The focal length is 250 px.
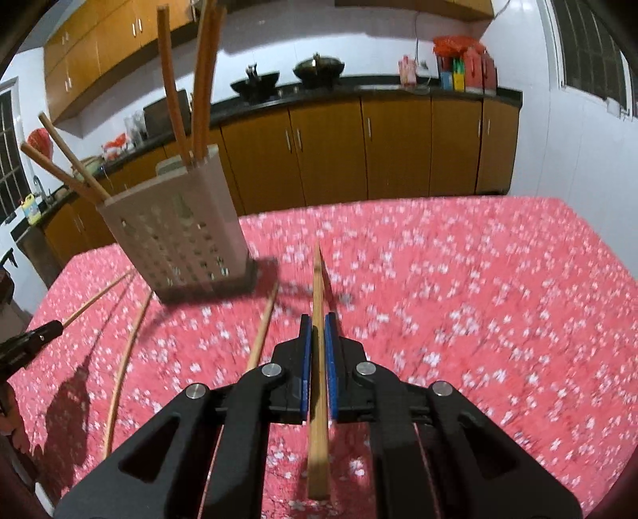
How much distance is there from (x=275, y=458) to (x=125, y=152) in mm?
2230

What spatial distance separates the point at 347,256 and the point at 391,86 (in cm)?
135.5

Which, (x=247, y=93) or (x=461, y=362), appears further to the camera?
(x=247, y=93)

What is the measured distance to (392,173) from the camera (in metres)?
1.353

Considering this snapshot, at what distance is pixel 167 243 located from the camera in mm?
202

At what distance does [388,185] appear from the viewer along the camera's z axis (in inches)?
55.37

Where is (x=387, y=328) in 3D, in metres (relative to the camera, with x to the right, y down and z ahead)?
(0.059, 0.059, 0.198)

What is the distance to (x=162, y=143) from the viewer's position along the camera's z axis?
3.636 feet

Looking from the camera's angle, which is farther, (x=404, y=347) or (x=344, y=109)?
(x=344, y=109)

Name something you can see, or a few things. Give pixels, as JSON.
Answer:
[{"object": "dark countertop", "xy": [358, 86]}]

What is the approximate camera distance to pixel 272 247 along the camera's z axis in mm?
310

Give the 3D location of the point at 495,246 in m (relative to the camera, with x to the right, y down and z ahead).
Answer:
(0.227, -0.016, 0.256)

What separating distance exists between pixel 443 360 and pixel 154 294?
13.20 inches

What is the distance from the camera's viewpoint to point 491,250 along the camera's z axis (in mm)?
252

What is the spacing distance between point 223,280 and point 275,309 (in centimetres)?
6.3

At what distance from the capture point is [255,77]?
1.072 metres

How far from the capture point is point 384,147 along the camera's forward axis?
4.100 feet

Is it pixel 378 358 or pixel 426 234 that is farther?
pixel 426 234
